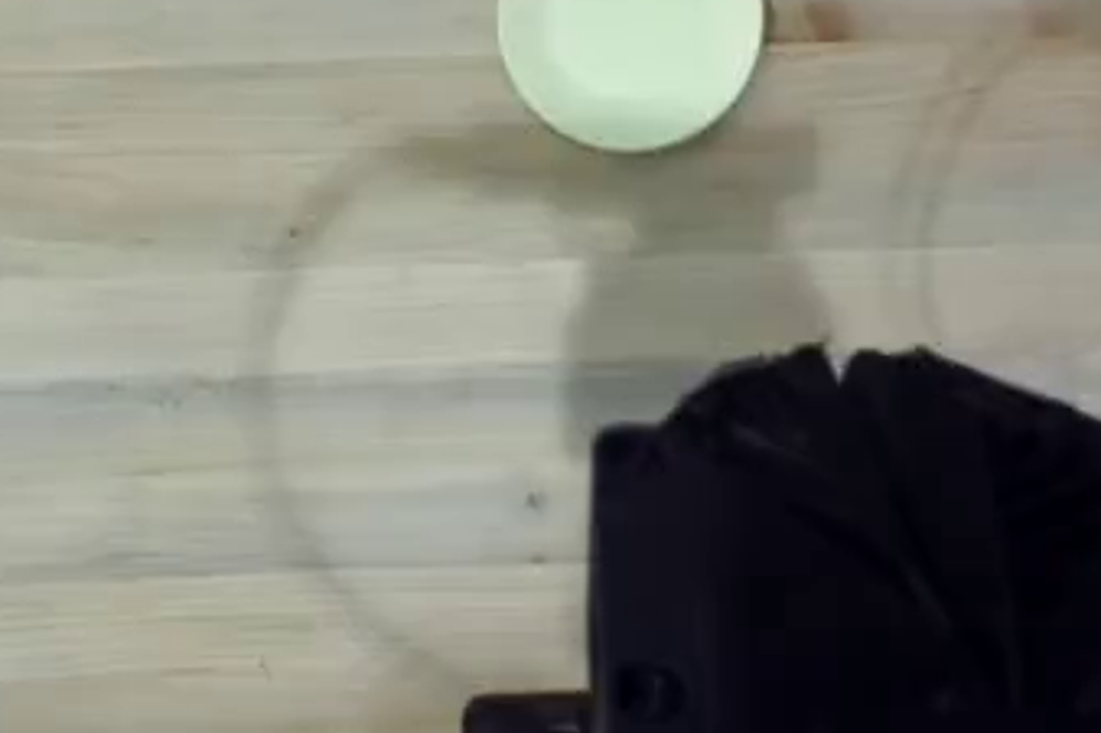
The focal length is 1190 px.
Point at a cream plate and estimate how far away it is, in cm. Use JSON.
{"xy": [630, 1], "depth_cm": 51.9}
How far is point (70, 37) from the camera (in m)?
0.527
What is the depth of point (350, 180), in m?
0.529
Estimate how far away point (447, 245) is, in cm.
53.1
